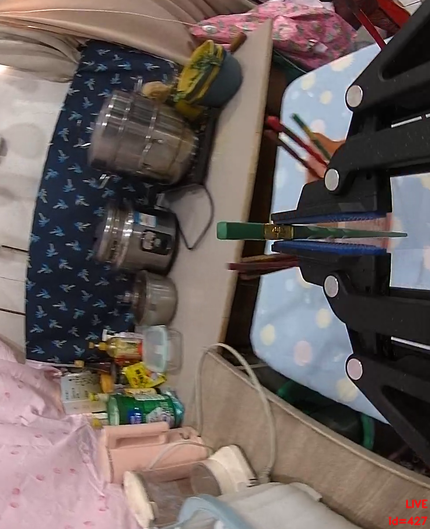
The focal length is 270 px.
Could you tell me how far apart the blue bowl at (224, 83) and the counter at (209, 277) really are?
Roughly 58.4cm.

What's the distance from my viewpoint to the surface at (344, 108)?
Roughly 42.4cm.

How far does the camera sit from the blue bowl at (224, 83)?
Roughly 69.3cm.

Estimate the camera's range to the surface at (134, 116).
Roughly 66.9cm.

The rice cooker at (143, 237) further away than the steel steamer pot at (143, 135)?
Yep.

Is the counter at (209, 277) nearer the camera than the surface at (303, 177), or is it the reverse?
The surface at (303, 177).

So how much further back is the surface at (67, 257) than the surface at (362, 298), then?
Roughly 90.5cm.

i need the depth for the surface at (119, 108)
Roughly 64.4cm.

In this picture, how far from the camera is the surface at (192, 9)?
Roughly 85.8cm.

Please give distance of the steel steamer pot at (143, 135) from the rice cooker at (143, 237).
Roughly 31.4cm.

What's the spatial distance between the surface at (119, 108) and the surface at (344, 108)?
Roughly 59.6cm.

